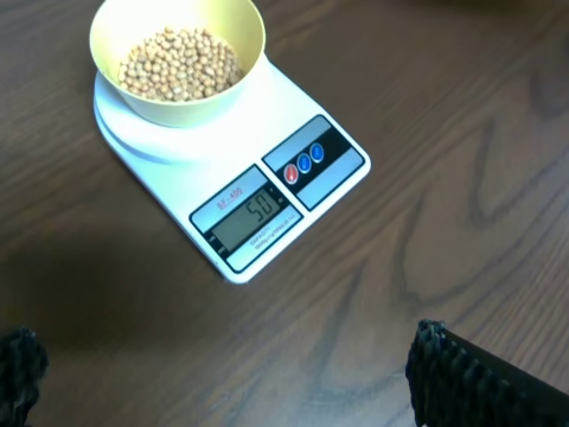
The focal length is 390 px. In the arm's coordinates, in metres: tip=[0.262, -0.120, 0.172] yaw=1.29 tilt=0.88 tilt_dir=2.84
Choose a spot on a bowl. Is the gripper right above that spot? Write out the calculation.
Bowl: pixel (129, 19)
Spot straight below the gripper: (220, 374)
Offset right in the picture ≈ -0.072 m
Offset up in the picture ≈ 0.237 m
Picture right, in the arm's axes = (cos(yaw), sin(yaw)) = (cos(1.29), sin(1.29)) = (0.277, 0.961)
Picture up, in the arm's axes = (-sin(yaw), cos(yaw)) = (-0.961, 0.277)
Move = offset right × picture right + offset up × picture up = -0.072 × (0.277, 0.961) + 0.237 × (-0.961, 0.277) = (-0.248, -0.004) m
New position = tip + move = (0.262, -0.120) + (-0.248, -0.004) = (0.014, -0.124) m
Length of the move = √((-0.248)² + (-0.004)²) = 0.248 m
Lined up (within 0.02 m)? 0.248 ≥ 0.02, so no
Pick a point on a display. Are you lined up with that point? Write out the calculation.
Display: pixel (259, 209)
Spot straight below the gripper: (220, 374)
Offset right in the picture ≈ 0.026 m
Offset up in the picture ≈ 0.112 m
Picture right, in the arm's axes = (cos(yaw), sin(yaw)) = (cos(1.29), sin(1.29)) = (0.277, 0.961)
Picture up, in the arm's axes = (-sin(yaw), cos(yaw)) = (-0.961, 0.277)
Move = offset right × picture right + offset up × picture up = 0.026 × (0.277, 0.961) + 0.112 × (-0.961, 0.277) = (-0.100, 0.056) m
New position = tip + move = (0.262, -0.120) + (-0.100, 0.056) = (0.162, -0.064) m
Length of the move = √((-0.100)² + 0.056²) = 0.115 m
Lined up (within 0.02 m)? 0.115 ≥ 0.02, so no
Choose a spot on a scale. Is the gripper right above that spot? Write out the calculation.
Scale: pixel (245, 176)
Spot straight below the gripper: (220, 374)
Offset right in the picture ≈ 0.016 m
Offset up in the picture ≈ 0.137 m
Picture right, in the arm's axes = (cos(yaw), sin(yaw)) = (cos(1.29), sin(1.29)) = (0.277, 0.961)
Picture up, in the arm's axes = (-sin(yaw), cos(yaw)) = (-0.961, 0.277)
Move = offset right × picture right + offset up × picture up = 0.016 × (0.277, 0.961) + 0.137 × (-0.961, 0.277) = (-0.127, 0.053) m
New position = tip + move = (0.262, -0.120) + (-0.127, 0.053) = (0.135, -0.067) m
Length of the move = √((-0.127)² + 0.053²) = 0.138 m
Lined up (within 0.02 m)? 0.138 ≥ 0.02, so no
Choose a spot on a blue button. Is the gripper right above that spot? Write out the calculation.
Blue button: pixel (304, 160)
Spot straight below the gripper: (220, 374)
Offset right in the picture ≈ 0.061 m
Offset up in the picture ≈ 0.153 m
Picture right, in the arm's axes = (cos(yaw), sin(yaw)) = (cos(1.29), sin(1.29)) = (0.277, 0.961)
Picture up, in the arm's axes = (-sin(yaw), cos(yaw)) = (-0.961, 0.277)
Move = offset right × picture right + offset up × picture up = 0.061 × (0.277, 0.961) + 0.153 × (-0.961, 0.277) = (-0.130, 0.101) m
New position = tip + move = (0.262, -0.120) + (-0.130, 0.101) = (0.132, -0.019) m
Length of the move = √((-0.130)² + 0.101²) = 0.165 m
Lined up (within 0.02 m)? 0.165 ≥ 0.02, so no
